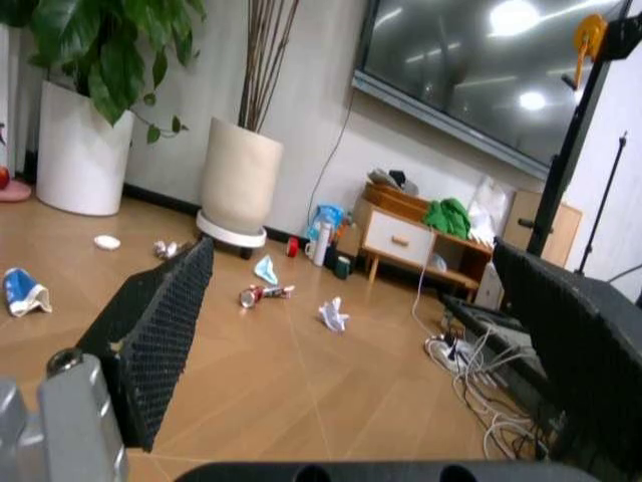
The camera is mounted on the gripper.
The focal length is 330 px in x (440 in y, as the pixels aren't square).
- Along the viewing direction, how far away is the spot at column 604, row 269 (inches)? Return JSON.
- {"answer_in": 114.5}
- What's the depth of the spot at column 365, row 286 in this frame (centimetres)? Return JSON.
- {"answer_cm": 202.7}
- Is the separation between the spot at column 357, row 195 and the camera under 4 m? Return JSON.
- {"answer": true}
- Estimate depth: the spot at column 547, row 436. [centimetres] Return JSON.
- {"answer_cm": 116.3}
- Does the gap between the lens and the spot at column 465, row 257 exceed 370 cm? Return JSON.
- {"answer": false}
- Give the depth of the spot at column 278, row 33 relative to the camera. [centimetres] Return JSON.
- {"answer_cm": 195.5}
